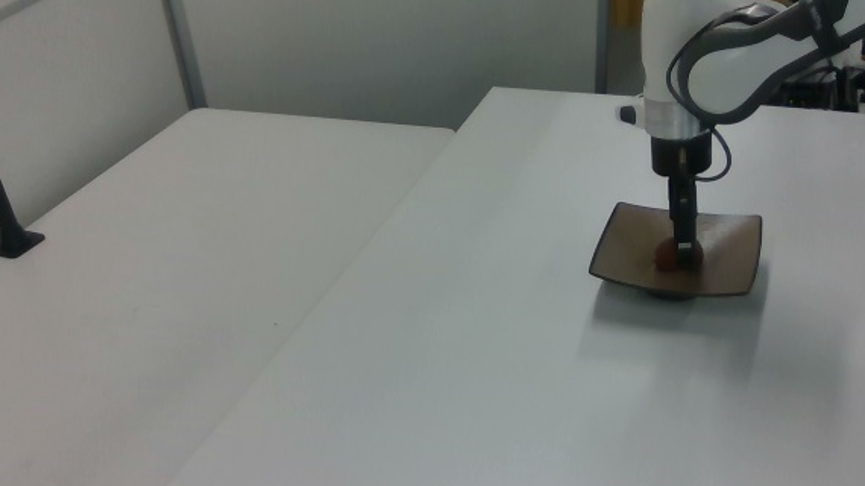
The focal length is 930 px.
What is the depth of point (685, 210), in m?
1.16
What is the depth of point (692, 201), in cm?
115.6
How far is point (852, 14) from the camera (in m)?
0.90
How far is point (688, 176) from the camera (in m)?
1.17
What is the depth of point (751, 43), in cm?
95.6
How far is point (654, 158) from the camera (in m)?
1.19
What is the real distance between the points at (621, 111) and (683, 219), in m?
0.16
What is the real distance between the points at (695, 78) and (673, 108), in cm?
12.4
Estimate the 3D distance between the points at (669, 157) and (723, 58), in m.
0.20
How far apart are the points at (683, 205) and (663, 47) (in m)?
0.20
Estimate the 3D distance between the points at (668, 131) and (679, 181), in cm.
7.1
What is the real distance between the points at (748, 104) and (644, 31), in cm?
17.8
